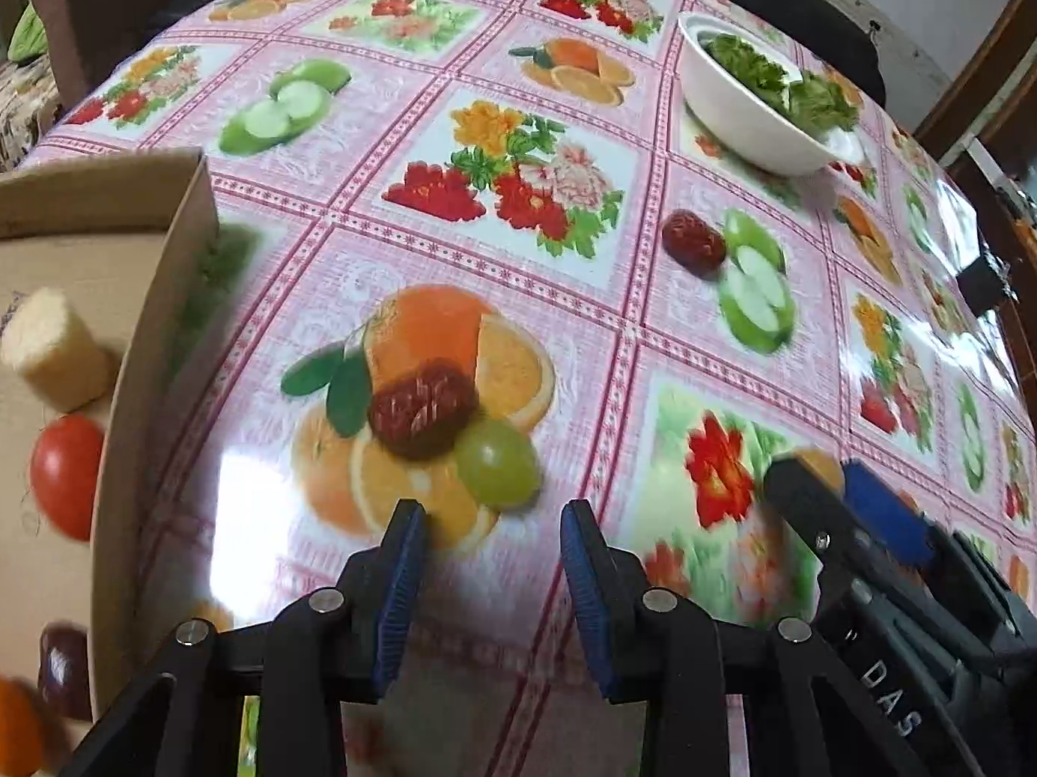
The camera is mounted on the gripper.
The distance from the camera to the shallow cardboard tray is 0.10 m.
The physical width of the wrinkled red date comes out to 0.03 m.
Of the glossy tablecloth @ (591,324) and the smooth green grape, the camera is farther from the glossy tablecloth.
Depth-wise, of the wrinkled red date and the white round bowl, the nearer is the wrinkled red date.
